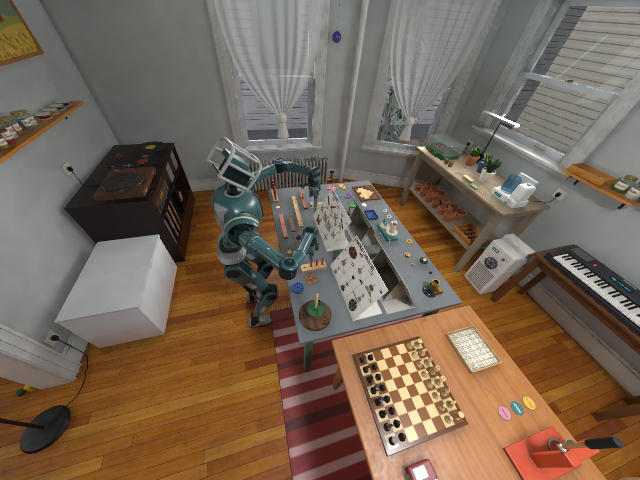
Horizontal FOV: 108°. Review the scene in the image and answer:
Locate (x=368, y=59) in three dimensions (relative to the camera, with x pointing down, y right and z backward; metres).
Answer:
(-2.157, 0.580, -2.764)

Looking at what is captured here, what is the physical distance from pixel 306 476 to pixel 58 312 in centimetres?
202.6

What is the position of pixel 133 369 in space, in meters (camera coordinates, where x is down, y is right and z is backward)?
(0.979, -1.411, -1.750)

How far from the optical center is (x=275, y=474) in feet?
4.615

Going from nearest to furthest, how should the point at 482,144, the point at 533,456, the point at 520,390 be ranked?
1. the point at 533,456
2. the point at 520,390
3. the point at 482,144

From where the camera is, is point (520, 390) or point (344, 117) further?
point (344, 117)

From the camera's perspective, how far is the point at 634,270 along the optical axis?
1730 millimetres

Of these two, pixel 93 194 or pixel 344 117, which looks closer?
pixel 93 194

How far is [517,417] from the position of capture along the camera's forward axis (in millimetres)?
1060

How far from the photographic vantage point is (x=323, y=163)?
331.6 centimetres

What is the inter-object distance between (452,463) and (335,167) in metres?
3.495

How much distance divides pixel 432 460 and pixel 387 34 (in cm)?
357.9

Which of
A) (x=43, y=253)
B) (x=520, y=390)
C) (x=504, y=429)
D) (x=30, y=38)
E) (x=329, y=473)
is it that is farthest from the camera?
(x=30, y=38)

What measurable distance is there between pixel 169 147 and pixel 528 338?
4.122 metres

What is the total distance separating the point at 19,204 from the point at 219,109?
6.488ft

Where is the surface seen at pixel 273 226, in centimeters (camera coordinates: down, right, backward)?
(-17.3, -59.6, -296.7)

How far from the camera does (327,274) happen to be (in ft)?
5.123

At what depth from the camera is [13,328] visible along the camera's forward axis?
135.9 centimetres

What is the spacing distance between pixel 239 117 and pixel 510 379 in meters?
3.402

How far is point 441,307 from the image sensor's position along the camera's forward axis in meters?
1.439

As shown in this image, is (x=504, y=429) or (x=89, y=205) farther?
(x=89, y=205)

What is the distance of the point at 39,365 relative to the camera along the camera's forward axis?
1447 millimetres

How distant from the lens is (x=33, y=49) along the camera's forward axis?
69.09 inches
